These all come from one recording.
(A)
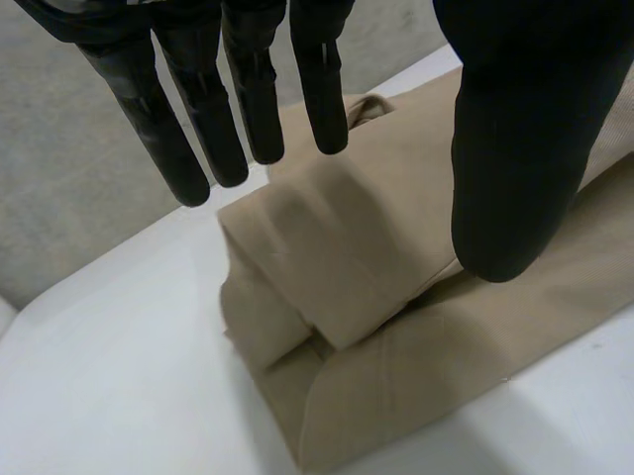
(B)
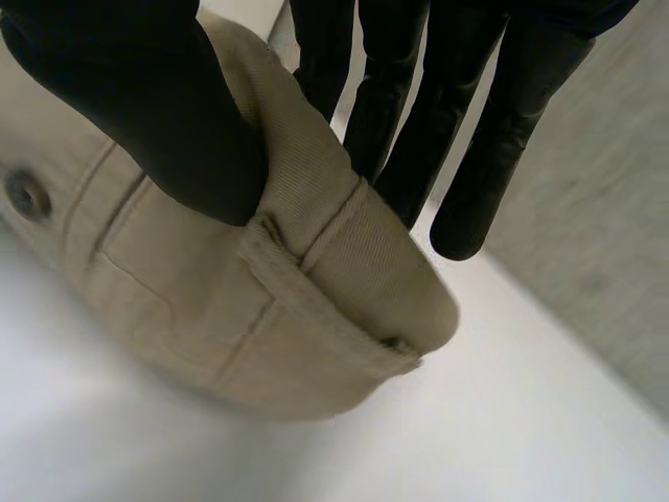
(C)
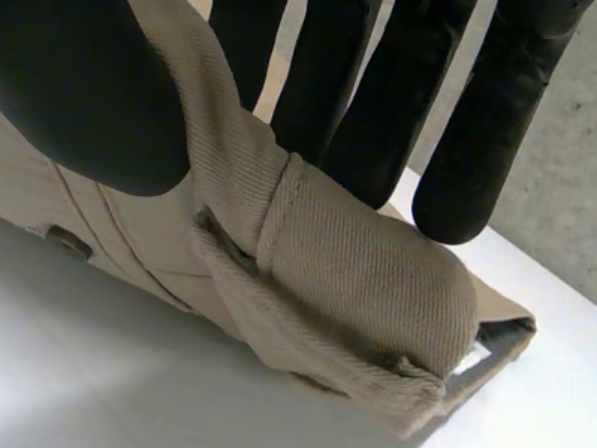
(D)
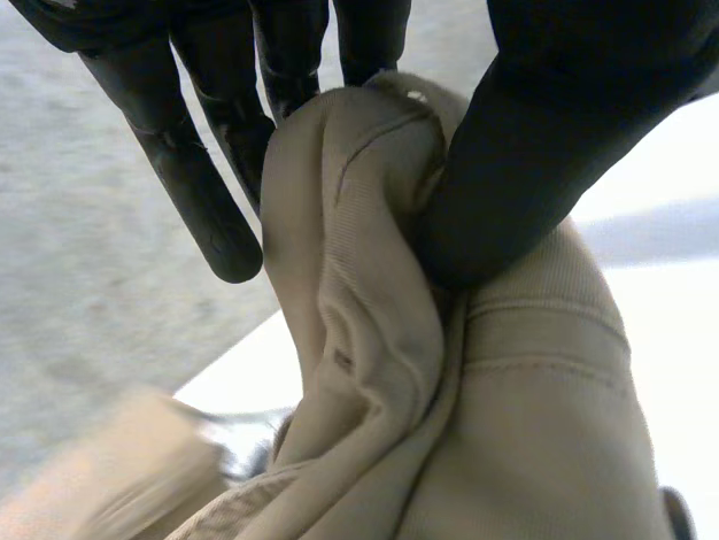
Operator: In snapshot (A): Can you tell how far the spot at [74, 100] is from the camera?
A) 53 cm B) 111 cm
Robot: A
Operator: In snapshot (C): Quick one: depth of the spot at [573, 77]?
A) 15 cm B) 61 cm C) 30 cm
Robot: B
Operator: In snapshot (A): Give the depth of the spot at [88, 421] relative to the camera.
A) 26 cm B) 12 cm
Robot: A
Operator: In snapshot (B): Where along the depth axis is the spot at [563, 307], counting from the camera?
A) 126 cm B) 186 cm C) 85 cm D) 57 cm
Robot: D
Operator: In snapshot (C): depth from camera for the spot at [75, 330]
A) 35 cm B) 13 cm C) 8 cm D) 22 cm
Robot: D
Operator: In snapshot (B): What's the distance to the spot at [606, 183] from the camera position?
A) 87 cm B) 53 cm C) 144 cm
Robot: B
